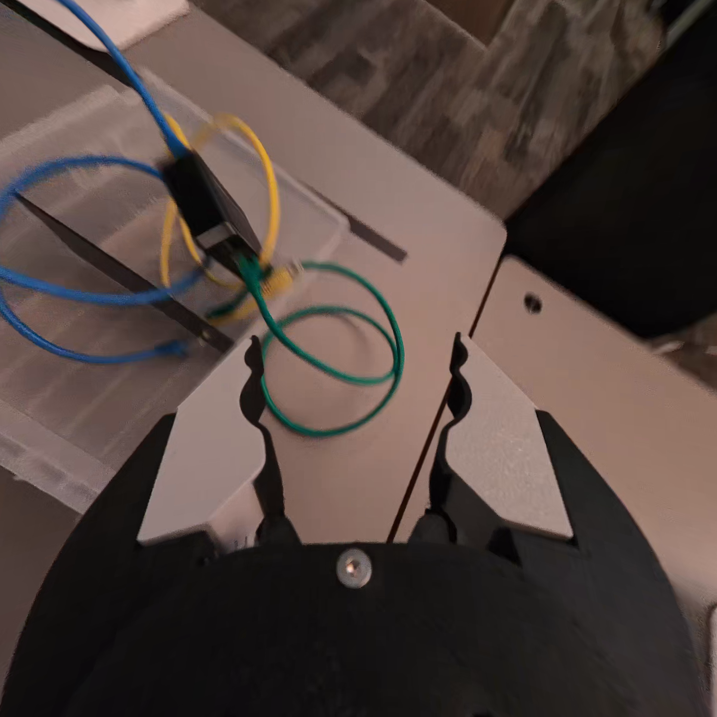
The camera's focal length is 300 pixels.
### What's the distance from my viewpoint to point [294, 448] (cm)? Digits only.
30.2

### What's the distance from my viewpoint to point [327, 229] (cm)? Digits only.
27.7

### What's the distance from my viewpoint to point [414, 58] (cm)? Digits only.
170.3

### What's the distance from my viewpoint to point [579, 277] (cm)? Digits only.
61.5

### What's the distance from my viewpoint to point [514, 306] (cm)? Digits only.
47.7

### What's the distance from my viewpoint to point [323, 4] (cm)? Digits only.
161.3

